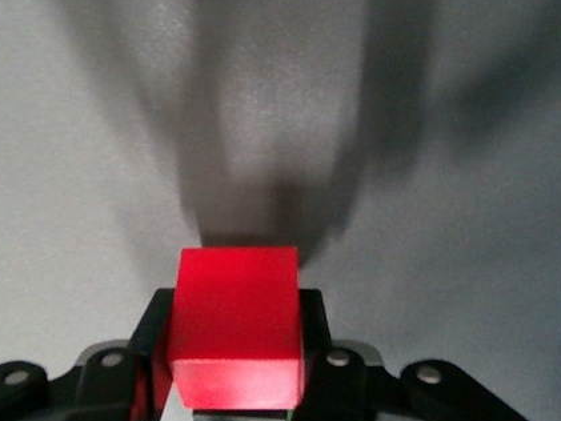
From where the picture was taken, the red cube is about one hundred thirty-seven millimetres away.
The width across the red cube works out to thirty-five millimetres.
